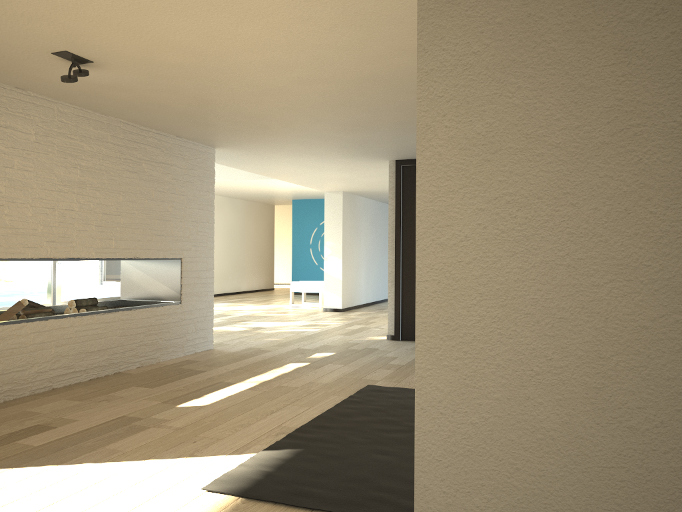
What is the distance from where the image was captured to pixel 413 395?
3839 mm

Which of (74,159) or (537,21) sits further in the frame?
(74,159)

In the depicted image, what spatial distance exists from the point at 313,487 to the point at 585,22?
1.87m

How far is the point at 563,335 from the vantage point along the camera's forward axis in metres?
1.20

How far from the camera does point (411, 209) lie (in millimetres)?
6370

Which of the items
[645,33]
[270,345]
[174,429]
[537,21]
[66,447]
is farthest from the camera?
[270,345]

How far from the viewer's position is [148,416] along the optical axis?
334cm

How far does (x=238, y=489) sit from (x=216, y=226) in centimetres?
1091

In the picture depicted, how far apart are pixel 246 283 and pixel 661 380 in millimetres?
13211

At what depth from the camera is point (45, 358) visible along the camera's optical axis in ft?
12.8

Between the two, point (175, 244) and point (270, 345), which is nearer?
point (175, 244)

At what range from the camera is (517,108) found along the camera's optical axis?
1.24 meters

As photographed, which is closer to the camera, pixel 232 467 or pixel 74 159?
pixel 232 467

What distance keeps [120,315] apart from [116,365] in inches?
15.0

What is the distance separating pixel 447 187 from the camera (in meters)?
1.30

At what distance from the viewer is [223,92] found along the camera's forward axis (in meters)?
3.78

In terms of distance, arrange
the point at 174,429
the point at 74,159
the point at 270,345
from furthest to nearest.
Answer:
the point at 270,345, the point at 74,159, the point at 174,429

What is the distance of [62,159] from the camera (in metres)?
4.04

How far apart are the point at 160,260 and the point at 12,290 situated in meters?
4.34

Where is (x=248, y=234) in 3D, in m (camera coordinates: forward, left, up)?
(14.11, 2.20, 0.34)

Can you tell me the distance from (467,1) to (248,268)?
13.1m

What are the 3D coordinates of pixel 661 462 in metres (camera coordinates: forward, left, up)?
(1.14, -0.62, -0.41)

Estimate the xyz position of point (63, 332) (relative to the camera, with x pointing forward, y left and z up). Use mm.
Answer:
(4058, 1906, -576)
